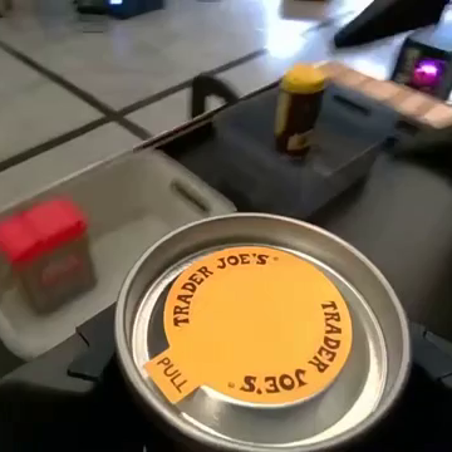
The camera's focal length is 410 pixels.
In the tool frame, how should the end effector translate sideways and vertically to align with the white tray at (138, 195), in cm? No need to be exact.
left: 7 / down: 6
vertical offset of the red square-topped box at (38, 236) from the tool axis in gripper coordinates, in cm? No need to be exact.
down: 6
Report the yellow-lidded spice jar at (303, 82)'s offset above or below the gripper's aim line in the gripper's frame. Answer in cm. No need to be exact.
up: 6
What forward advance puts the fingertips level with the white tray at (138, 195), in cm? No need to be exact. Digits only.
32
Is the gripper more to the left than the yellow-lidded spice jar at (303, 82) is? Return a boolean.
true
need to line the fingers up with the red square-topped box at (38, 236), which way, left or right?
left
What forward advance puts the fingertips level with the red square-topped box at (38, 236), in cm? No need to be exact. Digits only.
19
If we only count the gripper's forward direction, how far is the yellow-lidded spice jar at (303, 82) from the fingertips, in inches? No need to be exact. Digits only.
15
